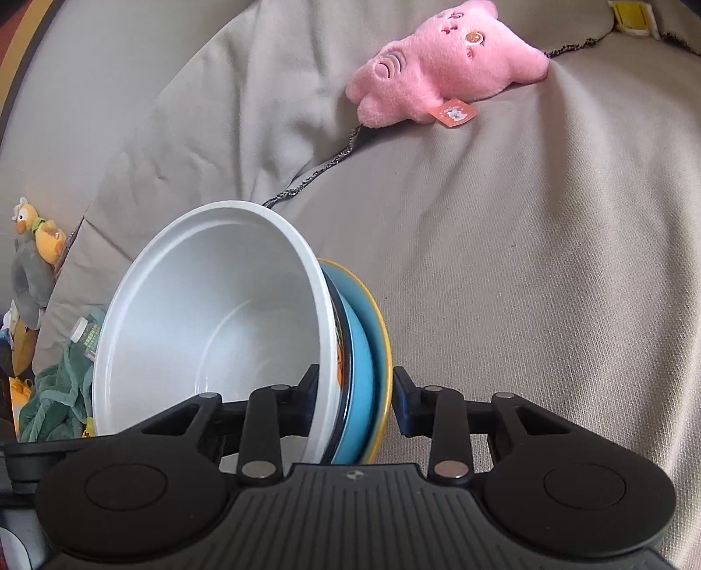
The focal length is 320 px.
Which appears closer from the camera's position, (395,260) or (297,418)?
(297,418)

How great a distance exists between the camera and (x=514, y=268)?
177mm

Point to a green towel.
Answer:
[57, 394]

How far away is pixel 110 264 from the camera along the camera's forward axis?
1.946ft

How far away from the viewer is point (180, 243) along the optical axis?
0.434ft

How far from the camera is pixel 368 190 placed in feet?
1.07

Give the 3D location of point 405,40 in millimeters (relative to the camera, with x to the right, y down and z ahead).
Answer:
(61, -307, 301)

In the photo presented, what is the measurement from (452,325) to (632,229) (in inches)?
5.05

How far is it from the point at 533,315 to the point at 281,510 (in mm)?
156

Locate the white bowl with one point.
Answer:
(210, 315)

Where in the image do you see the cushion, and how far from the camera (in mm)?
(525,262), 174 mm

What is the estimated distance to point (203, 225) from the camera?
129 mm

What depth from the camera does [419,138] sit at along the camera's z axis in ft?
1.08

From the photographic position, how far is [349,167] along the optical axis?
39.3 cm

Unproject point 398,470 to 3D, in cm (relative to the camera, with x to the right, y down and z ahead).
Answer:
(0.8, 3.2, 5.5)

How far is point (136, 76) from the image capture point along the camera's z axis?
50.0 centimetres

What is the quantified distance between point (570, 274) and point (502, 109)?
0.701 feet

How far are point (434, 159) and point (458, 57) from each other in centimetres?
13.6

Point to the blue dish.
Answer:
(363, 350)

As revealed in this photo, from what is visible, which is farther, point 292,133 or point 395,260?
point 292,133

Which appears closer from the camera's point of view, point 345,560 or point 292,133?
point 345,560

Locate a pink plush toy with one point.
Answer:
(438, 74)
